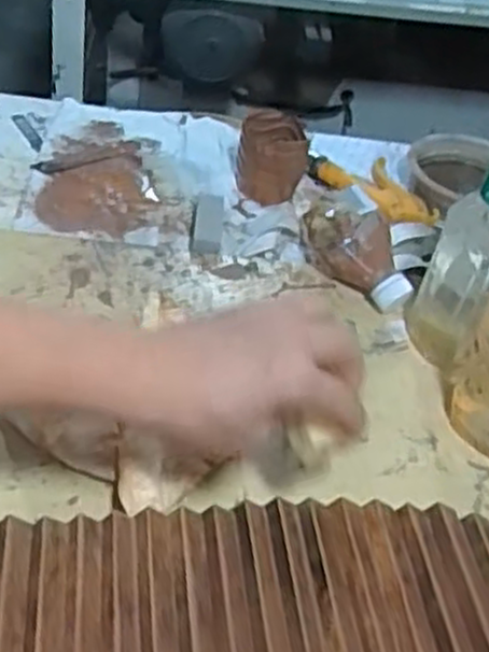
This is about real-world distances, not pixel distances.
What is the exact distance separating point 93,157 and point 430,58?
3.478ft

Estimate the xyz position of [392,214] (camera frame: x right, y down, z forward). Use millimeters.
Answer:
(144, -110, 848)

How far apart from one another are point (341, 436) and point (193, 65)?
3.496 ft

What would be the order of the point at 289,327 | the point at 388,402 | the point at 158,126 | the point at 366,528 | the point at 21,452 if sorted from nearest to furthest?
the point at 289,327 → the point at 366,528 → the point at 21,452 → the point at 388,402 → the point at 158,126

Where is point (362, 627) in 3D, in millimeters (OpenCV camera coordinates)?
(60, 157, 468)

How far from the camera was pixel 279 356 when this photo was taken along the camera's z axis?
442mm

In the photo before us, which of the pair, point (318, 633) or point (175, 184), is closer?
point (318, 633)

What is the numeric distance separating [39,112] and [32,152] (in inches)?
3.37

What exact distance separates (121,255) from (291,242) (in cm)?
16.1

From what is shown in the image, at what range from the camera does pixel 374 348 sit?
703 mm

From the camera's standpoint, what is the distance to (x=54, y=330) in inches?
16.04

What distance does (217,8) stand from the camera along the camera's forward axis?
4.251ft

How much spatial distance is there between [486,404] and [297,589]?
0.673ft

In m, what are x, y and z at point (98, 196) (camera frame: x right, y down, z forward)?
(-0.143, -0.128, 0.821)

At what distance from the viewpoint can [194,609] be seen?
0.460 meters

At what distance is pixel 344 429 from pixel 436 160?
1.687 feet

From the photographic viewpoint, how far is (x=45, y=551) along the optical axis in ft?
1.535

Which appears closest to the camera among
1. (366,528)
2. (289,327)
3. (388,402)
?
(289,327)

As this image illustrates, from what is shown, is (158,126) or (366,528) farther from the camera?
(158,126)

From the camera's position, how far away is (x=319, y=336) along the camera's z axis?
0.464 metres

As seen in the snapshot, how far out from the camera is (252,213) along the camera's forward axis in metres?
0.832

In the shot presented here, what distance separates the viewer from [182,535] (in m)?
0.486

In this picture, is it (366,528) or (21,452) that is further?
(21,452)
